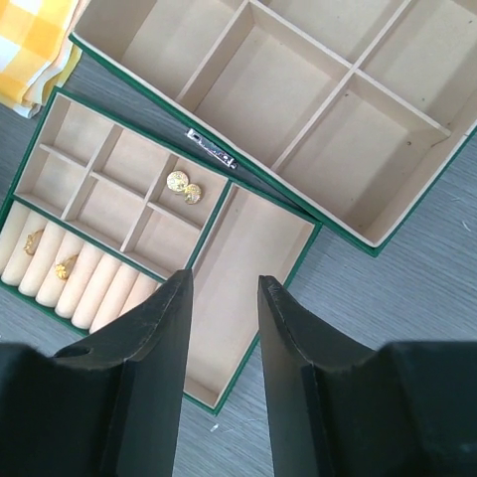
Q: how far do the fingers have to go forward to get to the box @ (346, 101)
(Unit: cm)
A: For the fingertips to be even with the box @ (346, 101), the arm must advance 16 centimetres.
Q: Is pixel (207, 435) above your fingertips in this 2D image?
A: No.
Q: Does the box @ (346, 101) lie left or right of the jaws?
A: For alignment with the box @ (346, 101), the direction of travel is right.
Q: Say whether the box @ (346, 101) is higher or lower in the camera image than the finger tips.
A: In the camera image, the box @ (346, 101) appears higher than the finger tips.
